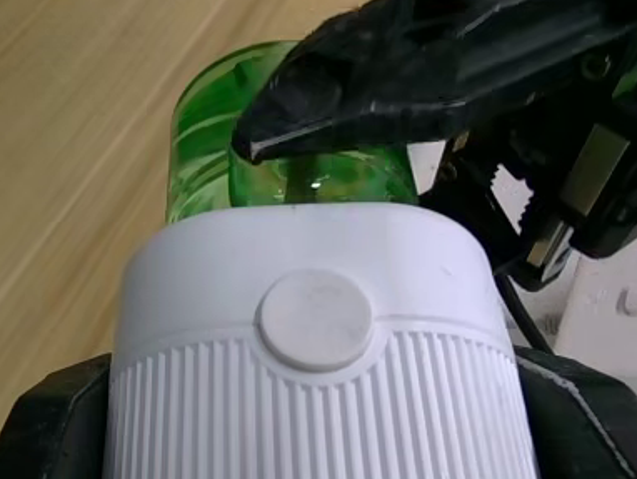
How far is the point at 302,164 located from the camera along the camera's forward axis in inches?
3.76

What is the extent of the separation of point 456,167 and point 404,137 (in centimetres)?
6.2

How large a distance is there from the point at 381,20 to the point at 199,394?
0.203ft

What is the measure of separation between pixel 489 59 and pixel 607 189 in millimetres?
41

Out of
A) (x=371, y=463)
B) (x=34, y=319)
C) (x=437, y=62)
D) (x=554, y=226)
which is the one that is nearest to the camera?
(x=371, y=463)

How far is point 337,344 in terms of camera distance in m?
0.07

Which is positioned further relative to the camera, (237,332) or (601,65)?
(601,65)

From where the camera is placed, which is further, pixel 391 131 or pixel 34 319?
pixel 34 319

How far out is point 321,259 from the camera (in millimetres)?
76

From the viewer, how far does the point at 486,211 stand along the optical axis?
156 mm

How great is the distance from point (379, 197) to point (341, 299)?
32 millimetres

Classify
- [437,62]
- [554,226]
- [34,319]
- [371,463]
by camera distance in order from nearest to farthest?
[371,463], [437,62], [554,226], [34,319]

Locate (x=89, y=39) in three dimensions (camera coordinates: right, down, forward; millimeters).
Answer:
(-117, -102, 332)

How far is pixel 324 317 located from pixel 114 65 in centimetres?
30.9

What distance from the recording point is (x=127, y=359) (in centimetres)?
7.6

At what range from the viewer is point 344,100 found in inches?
3.72

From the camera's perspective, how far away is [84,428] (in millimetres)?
71

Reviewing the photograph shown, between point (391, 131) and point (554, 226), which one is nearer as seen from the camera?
point (391, 131)

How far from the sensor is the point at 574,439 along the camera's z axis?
0.07m

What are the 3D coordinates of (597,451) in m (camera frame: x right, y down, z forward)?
(0.029, 0.022, 0.068)

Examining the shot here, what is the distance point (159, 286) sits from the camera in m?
0.08

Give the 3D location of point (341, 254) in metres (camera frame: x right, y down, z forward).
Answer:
(0.003, 0.002, 0.077)

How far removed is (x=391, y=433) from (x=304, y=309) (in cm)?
1.6
